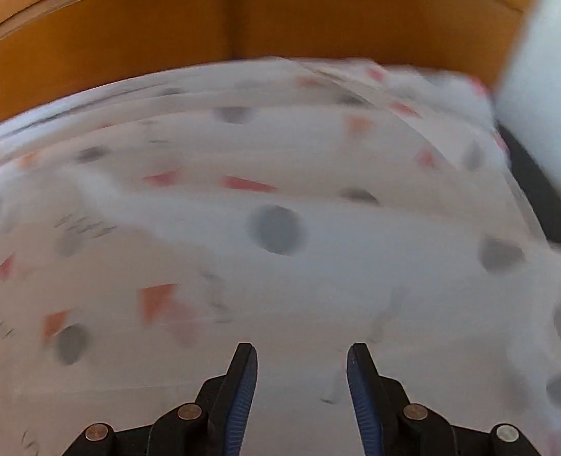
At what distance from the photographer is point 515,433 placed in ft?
0.166

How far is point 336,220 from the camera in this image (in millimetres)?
176

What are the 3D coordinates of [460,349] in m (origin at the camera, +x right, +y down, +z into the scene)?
(0.115, 0.075, 0.167)

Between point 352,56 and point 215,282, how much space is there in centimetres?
30.5

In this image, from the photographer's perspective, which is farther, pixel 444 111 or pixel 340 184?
pixel 444 111

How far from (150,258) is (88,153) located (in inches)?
5.03

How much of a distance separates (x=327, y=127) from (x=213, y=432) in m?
0.238

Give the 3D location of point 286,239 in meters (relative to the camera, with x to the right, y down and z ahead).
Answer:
(0.003, 0.007, 0.187)

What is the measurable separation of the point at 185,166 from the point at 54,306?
149 mm

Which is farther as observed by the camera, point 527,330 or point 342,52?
point 342,52

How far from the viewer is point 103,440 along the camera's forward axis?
0.189 feet

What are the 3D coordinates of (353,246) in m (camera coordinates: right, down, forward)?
(0.042, 0.010, 0.178)

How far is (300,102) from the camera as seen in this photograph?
1.000ft

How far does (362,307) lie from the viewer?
0.600ft

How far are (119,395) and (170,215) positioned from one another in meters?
0.122

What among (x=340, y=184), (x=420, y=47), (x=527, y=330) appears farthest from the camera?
(x=420, y=47)

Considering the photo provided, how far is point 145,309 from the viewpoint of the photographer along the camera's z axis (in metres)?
0.184

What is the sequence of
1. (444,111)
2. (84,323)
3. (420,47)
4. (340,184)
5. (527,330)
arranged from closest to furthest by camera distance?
(527,330), (84,323), (340,184), (444,111), (420,47)

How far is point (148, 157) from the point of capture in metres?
0.243

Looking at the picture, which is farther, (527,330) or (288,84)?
(288,84)

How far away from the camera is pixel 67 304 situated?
0.603ft

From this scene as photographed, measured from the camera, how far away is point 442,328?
17.3 cm

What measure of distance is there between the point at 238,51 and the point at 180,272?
0.259 metres
